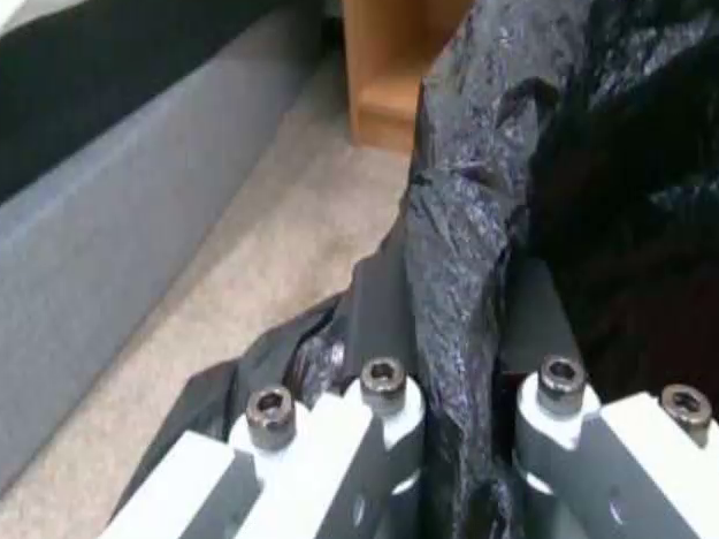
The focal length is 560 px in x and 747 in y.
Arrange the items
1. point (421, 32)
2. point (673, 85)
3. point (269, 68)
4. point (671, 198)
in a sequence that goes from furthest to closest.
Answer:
point (421, 32) > point (269, 68) > point (671, 198) > point (673, 85)

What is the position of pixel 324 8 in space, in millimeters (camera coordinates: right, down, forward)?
(-74, -428, 1222)

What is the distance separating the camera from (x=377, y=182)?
0.895m

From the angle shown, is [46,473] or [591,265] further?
[46,473]

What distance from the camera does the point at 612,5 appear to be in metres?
0.133

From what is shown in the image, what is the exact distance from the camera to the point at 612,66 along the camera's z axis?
144 millimetres

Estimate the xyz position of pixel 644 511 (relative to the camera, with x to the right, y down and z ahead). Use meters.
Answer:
(0.036, 0.023, 0.070)

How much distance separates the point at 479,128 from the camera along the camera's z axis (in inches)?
4.11

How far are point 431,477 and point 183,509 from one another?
0.125 feet

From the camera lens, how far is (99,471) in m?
0.589

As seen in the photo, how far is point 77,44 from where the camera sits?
1.872 ft

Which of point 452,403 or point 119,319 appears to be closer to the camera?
point 452,403

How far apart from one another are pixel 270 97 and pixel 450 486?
942 millimetres

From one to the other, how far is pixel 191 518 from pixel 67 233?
0.599 metres

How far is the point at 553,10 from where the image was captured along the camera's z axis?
11.3 centimetres

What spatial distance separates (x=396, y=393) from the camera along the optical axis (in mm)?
90

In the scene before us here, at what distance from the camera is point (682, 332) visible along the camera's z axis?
0.647 feet

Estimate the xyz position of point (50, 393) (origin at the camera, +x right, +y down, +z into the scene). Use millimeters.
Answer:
(-320, 96, 608)

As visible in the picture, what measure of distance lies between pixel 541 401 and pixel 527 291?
0.078 feet

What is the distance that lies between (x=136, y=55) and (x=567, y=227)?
592 mm

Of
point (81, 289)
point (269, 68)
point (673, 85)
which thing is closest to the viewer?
point (673, 85)

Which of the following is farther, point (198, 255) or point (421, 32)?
point (421, 32)

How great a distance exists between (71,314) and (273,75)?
1.608ft
